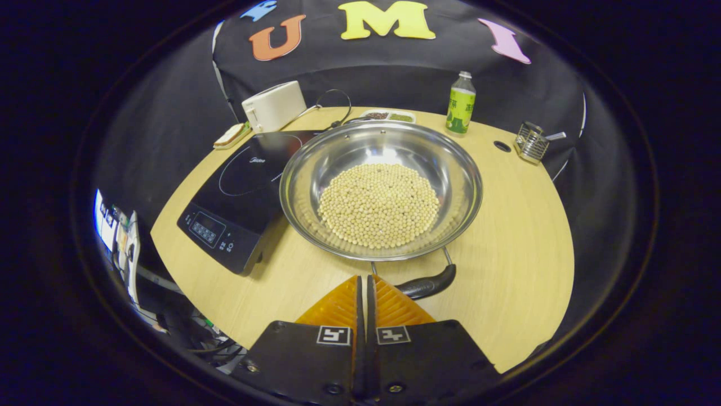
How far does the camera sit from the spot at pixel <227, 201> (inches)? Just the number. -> 9.7
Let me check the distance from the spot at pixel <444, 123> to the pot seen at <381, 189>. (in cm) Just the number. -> 36.8
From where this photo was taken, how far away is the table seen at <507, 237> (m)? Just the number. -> 0.215
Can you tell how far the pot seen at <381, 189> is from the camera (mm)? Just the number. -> 284
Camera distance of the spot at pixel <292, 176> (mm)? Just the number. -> 250
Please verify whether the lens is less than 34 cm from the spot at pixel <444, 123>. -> nope
